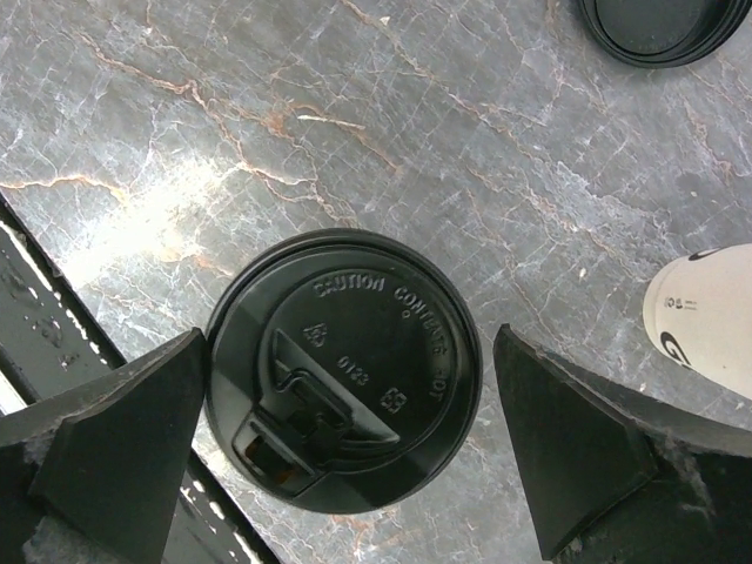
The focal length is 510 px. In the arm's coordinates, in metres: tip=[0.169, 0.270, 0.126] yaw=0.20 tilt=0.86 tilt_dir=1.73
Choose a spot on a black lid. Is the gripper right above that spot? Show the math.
Black lid: at (342, 393)
Where the gripper would land: (350, 340)
Error right in the image: about -0.002 m
Error up in the image: about -0.016 m
Image right, in the arm's axes = (cos(yaw), sin(yaw)) = (cos(0.20), sin(0.20)) = (0.980, 0.199)
Image up, in the arm's axes = (-sin(yaw), cos(yaw)) = (-0.199, 0.980)
Move = error right * image right + error up * image up = -0.002 * (0.980, 0.199) + (-0.016) * (-0.199, 0.980) = (0.001, -0.016) m
Target = tip + move = (0.169, 0.270) + (0.001, -0.016) = (0.170, 0.254) m
Length of the move = sqrt(0.001^2 + (-0.016)^2) = 0.016 m
Lined up (within 0.02 m)? 0.016 < 0.02, so yes
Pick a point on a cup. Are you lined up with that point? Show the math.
Cup: at (751, 304)
Where the gripper would land: (350, 340)
Error right in the image: about 0.156 m
Error up in the image: about 0.008 m
Image right, in the arm's axes = (cos(yaw), sin(yaw)) = (cos(0.20), sin(0.20)) = (0.980, 0.199)
Image up, in the arm's axes = (-sin(yaw), cos(yaw)) = (-0.199, 0.980)
Move = error right * image right + error up * image up = 0.156 * (0.980, 0.199) + 0.008 * (-0.199, 0.980) = (0.151, 0.039) m
Target = tip + move = (0.169, 0.270) + (0.151, 0.039) = (0.320, 0.309) m
Length of the move = sqrt(0.151^2 + 0.039^2) = 0.156 m
Lined up (within 0.02 m)? 0.156 >= 0.02, so no
